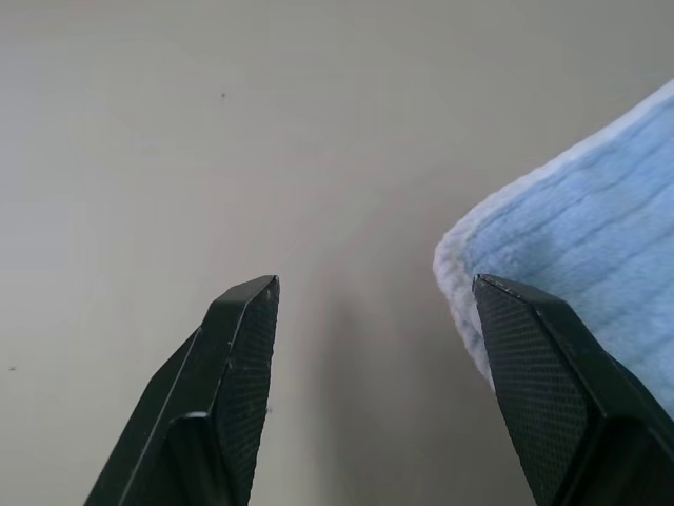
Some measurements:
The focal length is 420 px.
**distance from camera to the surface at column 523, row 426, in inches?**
3.0 inches.

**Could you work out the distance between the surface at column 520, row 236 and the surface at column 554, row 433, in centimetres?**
6.1 centimetres.

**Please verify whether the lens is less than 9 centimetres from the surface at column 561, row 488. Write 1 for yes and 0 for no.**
1

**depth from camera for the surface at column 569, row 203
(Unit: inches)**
4.6 inches.

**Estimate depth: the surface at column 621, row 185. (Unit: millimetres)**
118 millimetres.

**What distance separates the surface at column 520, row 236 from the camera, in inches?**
4.5 inches.

